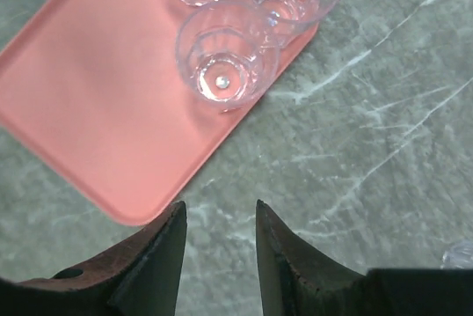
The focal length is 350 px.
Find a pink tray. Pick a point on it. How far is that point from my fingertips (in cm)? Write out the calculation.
Where the fingertips would meet: pixel (219, 210), depth ≈ 14.9 cm
Pink tray: pixel (87, 87), depth ≈ 35.0 cm
Ahead = object depth − fingertip depth = 35.0 − 14.9 = 20.1 cm
Right of the fingertips ≈ -14.1 cm
Down from the fingertips ≈ -9.9 cm
Distance = √(ahead² + right² + down²) = √(20.1² + (-14.1)² + (-9.9)²) = 26.5 cm
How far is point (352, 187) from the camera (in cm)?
37.5
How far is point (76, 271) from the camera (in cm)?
7.6
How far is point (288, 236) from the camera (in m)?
0.103
